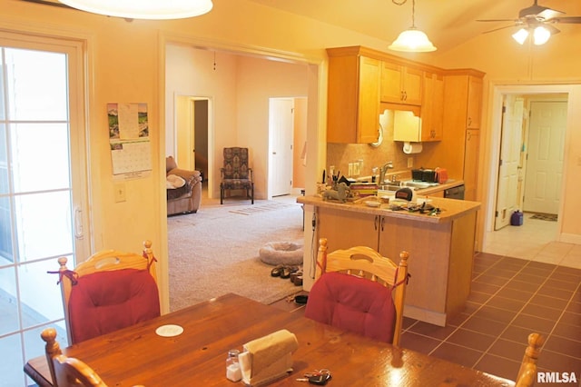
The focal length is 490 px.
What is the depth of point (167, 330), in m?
1.959
